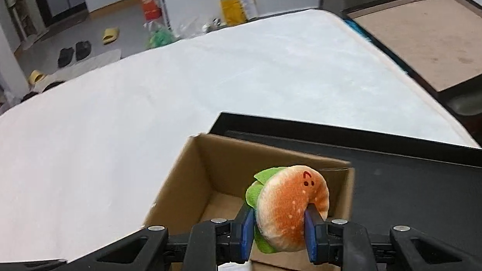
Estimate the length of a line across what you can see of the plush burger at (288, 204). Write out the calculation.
Actual size ≈ 3.9 cm
Edge pixels: (284, 166), (293, 251)
Apparent size = √((293 - 284)² + (251 - 166)²) = 85 px
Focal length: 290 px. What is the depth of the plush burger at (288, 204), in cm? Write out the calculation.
Depth = focal length · actual size / apparent size = 290 · 3.9 / 85 = 13.3 cm
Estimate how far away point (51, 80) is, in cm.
135.5
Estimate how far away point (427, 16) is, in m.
0.627
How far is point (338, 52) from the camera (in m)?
0.535
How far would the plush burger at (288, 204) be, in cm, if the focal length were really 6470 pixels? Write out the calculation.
Depth = focal length · actual size / apparent size = 6470 · 3.9 / 85 = 296.9 cm
